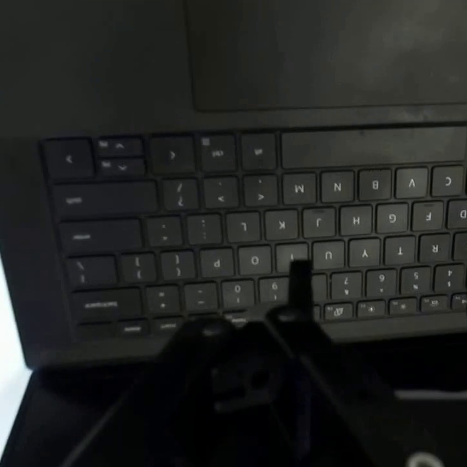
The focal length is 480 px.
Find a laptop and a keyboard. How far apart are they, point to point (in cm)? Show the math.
Laptop: at (399, 140), depth ≈ 22.9 cm
Keyboard: at (191, 211), depth ≈ 22.9 cm
Difference across the image ≈ 10.6 cm
Depth difference = 22.9 - 22.9 = 0.0 cm
Total distance = sqrt(difference across the image^2 + depth difference^2) = sqrt(10.6^2 + 0.0^2) = 10.6 cm
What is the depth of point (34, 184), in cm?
21.5
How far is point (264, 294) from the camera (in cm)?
24.3
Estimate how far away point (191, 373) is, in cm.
9.9
